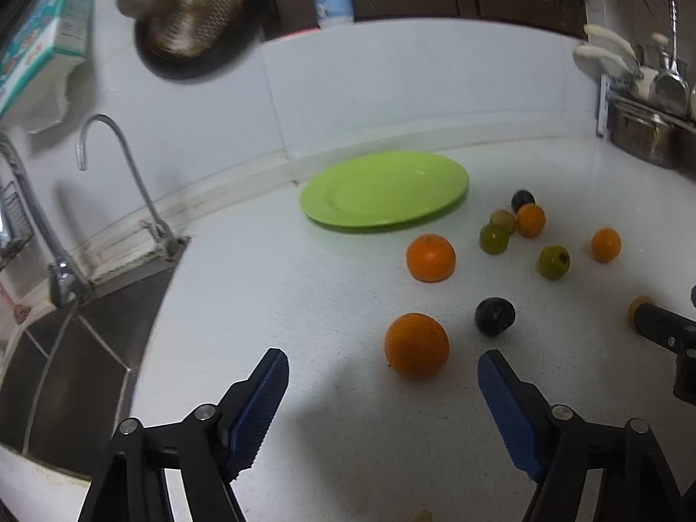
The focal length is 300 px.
To move the tap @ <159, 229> toward the frame edge it is already nearest, should the wrist yaw left or right?
=> right
A puck slides from the tap horizontally toward the right border of the image. Will it go over the image's central vertical line?
=> yes
Which has less clearance from the photo's top edge, the tap or the large orange @ <417, 348>?
=> the tap
Rebuilding this photo as paper cutout layers, should the large orange @ <417, 348> be placed in front of the tap?
=> yes
